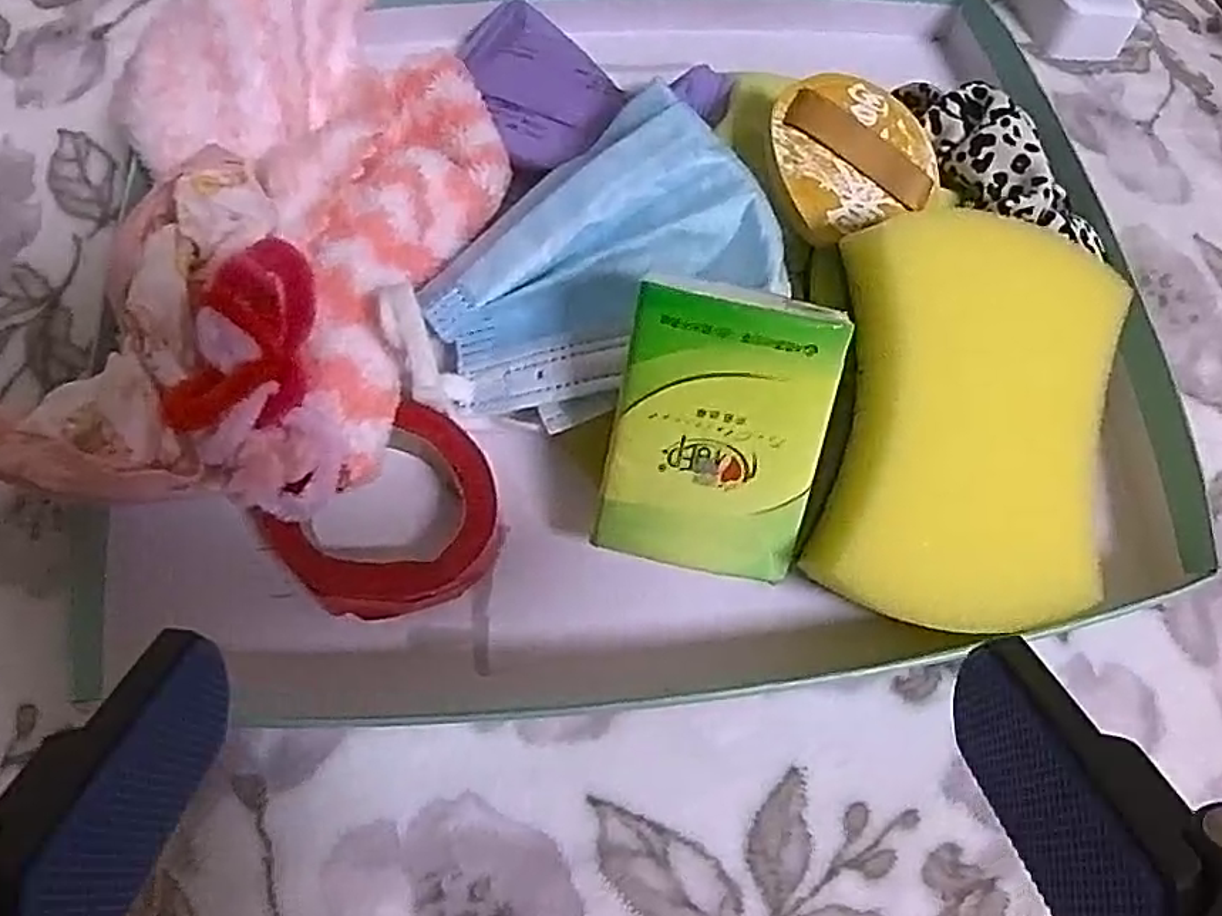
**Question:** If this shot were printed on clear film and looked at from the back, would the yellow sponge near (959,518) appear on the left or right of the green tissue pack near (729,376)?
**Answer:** left

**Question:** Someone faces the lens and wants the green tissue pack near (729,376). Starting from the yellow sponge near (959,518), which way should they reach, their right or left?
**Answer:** right

